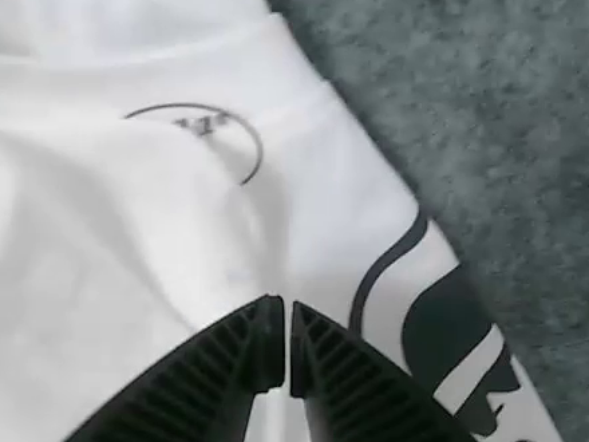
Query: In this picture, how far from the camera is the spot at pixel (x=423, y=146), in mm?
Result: 154 millimeters
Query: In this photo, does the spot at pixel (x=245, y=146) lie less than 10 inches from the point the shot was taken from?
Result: Yes
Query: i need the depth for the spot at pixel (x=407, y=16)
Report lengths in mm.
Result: 146 millimeters
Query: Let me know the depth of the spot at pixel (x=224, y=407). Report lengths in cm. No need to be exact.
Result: 10 centimeters
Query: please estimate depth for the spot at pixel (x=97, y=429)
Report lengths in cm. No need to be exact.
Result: 9 centimeters
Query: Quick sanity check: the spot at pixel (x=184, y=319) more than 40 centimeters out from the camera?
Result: No
